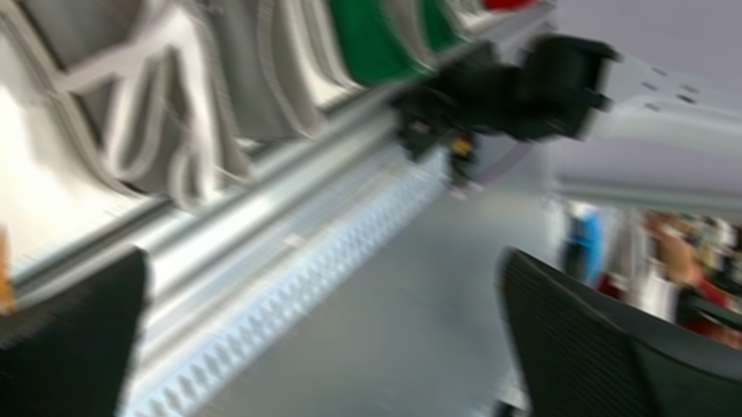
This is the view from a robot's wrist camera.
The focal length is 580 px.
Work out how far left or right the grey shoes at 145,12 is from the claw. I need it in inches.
left by 3.0 in
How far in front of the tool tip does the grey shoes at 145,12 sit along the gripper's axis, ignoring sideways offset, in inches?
about 5.2 in
